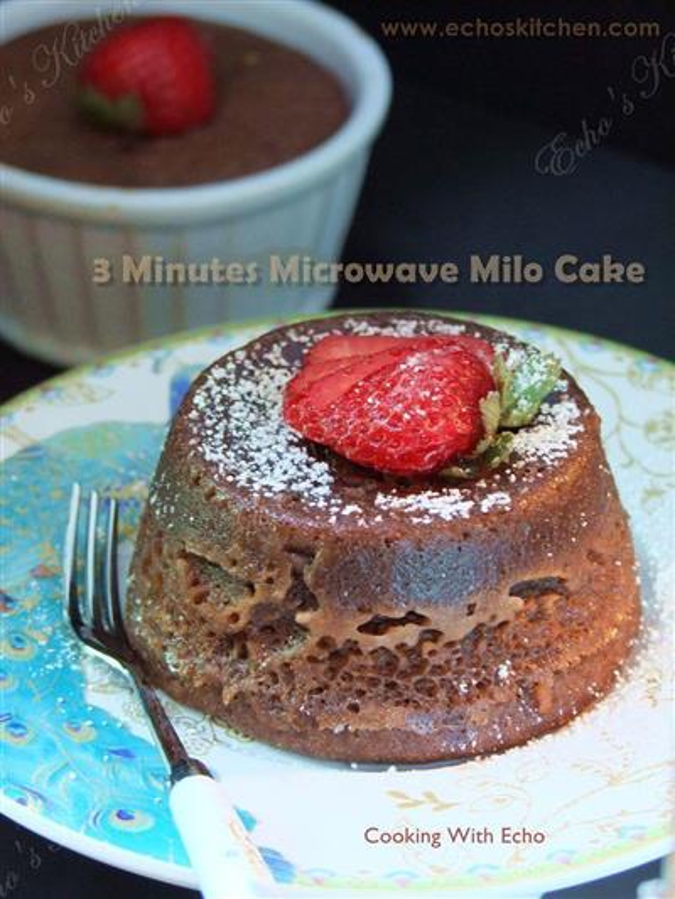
Input: what depth is point x=334, y=474 at
(in inches)
Output: 14.4 inches
Input: Give me the depth of the red strawberry at x=397, y=409. (in inches)
Output: 14.1 inches
Input: Which object has the greater depth, the green leaf garnish at x=523, y=383 or point x=368, y=107?
Output: point x=368, y=107
Input: How far away from the viewer does the fork tines sit, in inches?
Output: 15.7 inches
Input: Depth estimate for point x=375, y=370, please. (in inches)
Output: 14.5 inches
Input: How far is point x=557, y=567 from where the picture was taken, in inches?
Output: 14.5 inches
